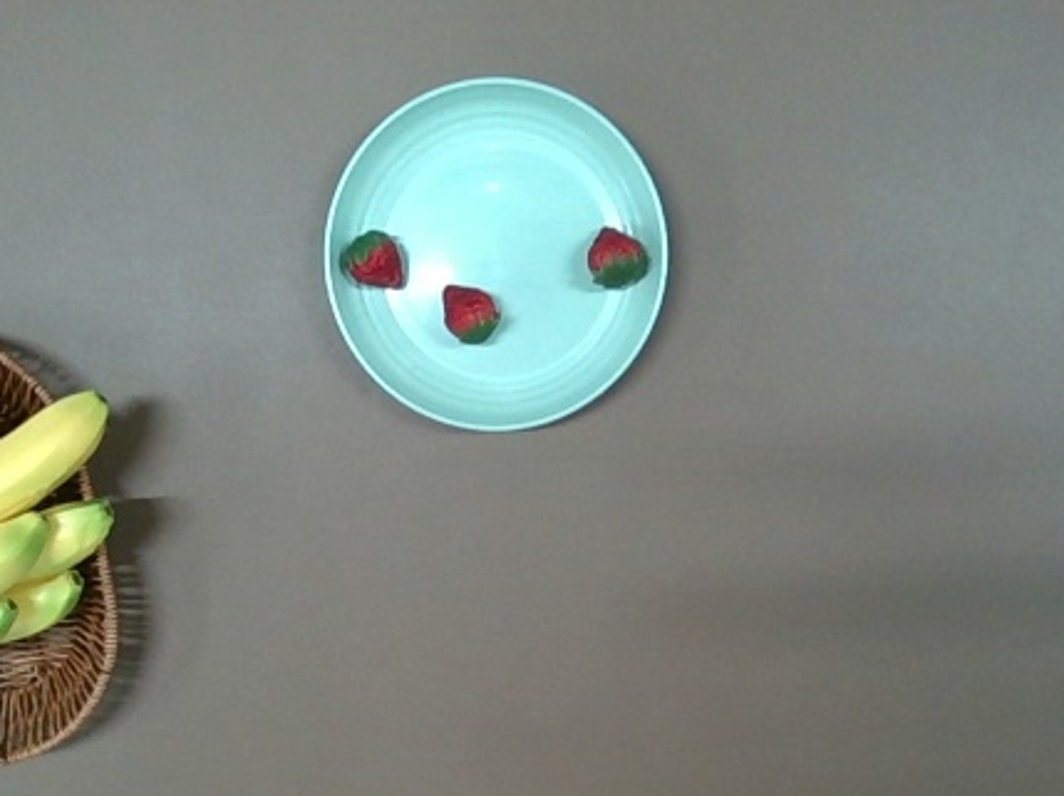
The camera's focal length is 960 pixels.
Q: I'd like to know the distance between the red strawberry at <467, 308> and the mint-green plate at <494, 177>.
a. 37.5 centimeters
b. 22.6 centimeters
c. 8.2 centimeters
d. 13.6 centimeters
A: c. 8.2 centimeters
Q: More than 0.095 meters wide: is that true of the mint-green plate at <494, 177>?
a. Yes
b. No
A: a. Yes
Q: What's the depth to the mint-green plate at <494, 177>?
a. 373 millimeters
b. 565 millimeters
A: b. 565 millimeters
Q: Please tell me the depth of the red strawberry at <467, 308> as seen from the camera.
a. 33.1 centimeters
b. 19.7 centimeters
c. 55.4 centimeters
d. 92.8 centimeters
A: c. 55.4 centimeters
